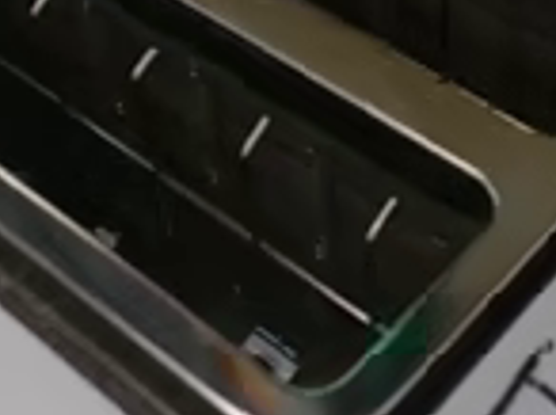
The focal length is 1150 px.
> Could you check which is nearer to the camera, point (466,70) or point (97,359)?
point (97,359)
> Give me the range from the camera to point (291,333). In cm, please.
21.6
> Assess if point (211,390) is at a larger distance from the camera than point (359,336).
No
